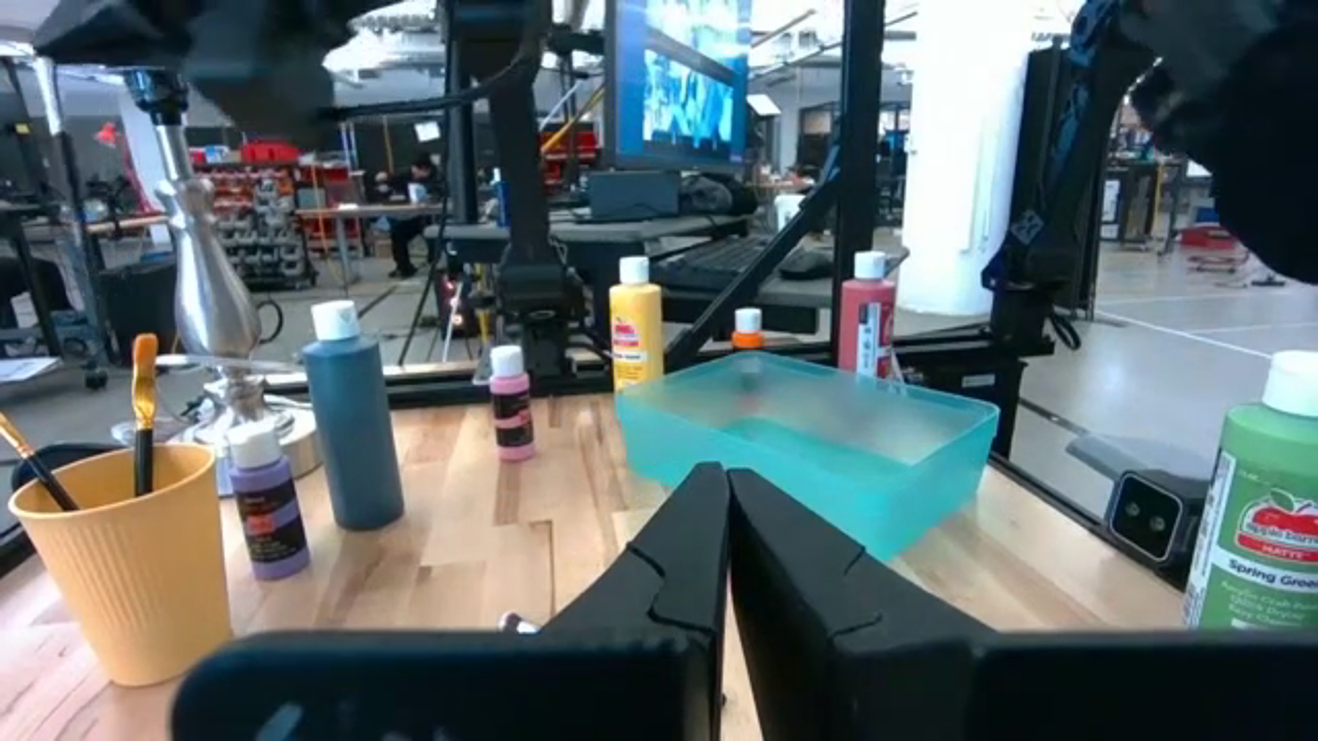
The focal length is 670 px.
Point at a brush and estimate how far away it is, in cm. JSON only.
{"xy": [52, 484], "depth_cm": 32.0}
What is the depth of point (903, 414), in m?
0.548
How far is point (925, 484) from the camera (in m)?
0.428
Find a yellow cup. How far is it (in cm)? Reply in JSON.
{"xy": [130, 552], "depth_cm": 32.1}
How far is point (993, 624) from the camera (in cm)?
36.9
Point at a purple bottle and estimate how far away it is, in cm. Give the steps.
Pixel: (258, 464)
Edges: (248, 425), (286, 577)
Size in the image = sqrt((286 - 248)**2 + (577 - 425)**2) = 157 px
True size ~ 10.4 cm
Distance = focal length * true size / size in the image = 670 * 10.4 / 157 = 44.4 cm
